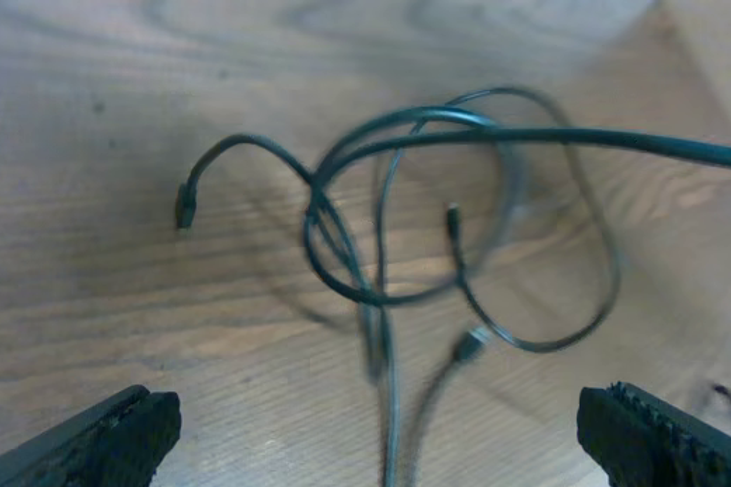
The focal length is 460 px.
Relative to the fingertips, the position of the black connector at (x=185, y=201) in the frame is higher.
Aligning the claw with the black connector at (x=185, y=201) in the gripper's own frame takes 119 millimeters left and 21 millimeters down.
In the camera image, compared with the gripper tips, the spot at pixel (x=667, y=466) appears lower.
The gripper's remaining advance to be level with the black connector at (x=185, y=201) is 192 millimeters.
